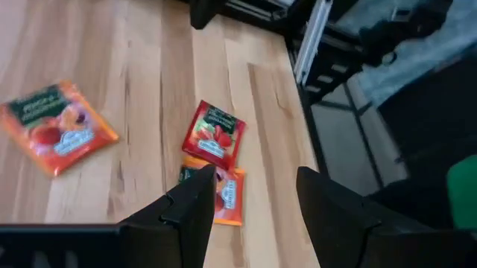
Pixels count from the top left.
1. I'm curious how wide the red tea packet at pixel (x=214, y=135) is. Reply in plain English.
65 millimetres wide.
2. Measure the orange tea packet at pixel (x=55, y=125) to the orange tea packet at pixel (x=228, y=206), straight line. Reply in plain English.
About 185 millimetres apart.
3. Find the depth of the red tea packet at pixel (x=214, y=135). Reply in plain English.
Around 293 millimetres.
